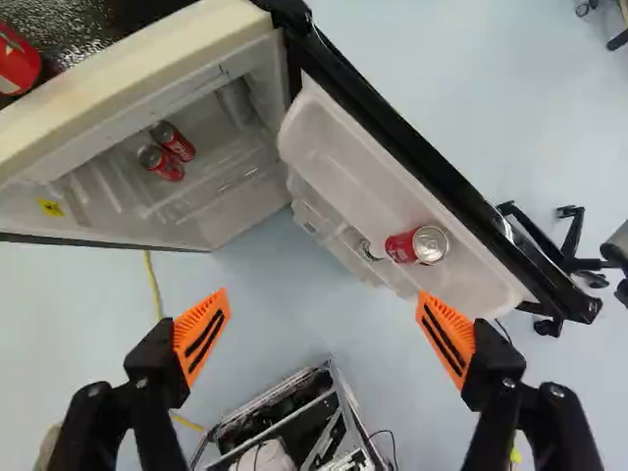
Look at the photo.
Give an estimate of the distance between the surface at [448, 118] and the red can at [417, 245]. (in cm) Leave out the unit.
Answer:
114.4
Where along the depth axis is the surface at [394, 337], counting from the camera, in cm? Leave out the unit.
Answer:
104.8
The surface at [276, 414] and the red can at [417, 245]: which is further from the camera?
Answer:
surface at [276, 414]
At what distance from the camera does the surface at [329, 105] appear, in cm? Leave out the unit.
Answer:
27.9
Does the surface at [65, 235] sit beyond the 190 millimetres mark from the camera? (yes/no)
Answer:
yes
